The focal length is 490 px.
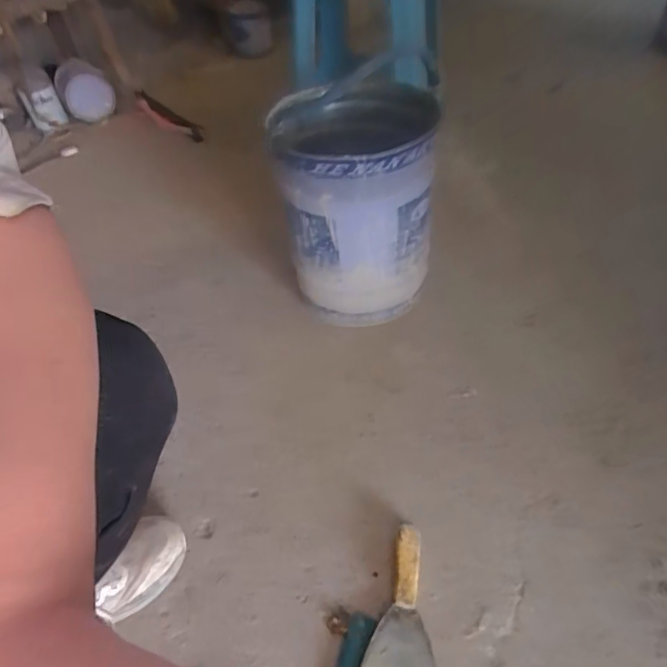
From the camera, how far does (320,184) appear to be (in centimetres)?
73.2

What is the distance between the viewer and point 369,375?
859 millimetres

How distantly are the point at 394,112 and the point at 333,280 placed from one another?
1.190 feet

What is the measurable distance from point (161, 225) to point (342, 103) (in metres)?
1.078

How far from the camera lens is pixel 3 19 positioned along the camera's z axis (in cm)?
148.4

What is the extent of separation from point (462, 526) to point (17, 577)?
617 millimetres

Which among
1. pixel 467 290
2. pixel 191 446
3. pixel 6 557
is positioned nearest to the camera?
pixel 6 557

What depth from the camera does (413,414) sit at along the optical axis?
79.2 centimetres

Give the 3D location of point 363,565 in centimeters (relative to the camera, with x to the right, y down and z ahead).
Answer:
(3.9, 30.3, 63.4)

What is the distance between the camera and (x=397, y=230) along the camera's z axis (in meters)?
0.792

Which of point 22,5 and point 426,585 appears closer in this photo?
point 426,585

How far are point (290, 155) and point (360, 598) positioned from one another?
617 millimetres

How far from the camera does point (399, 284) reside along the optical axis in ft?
2.886

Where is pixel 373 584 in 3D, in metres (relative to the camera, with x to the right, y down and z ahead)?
(0.051, 0.318, 0.616)

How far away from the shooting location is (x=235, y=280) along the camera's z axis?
1.142 meters

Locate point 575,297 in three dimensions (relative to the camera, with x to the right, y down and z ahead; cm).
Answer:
(48.0, -7.2, 96.4)

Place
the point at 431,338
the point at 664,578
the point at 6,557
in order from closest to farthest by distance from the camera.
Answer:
the point at 6,557 → the point at 664,578 → the point at 431,338

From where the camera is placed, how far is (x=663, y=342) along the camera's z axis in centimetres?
85.7

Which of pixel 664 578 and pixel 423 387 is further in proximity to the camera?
pixel 423 387

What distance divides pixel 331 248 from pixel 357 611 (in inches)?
21.02

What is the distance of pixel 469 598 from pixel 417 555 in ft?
0.252

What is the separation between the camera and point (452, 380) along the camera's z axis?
0.833 metres

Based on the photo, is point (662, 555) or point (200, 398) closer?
point (662, 555)
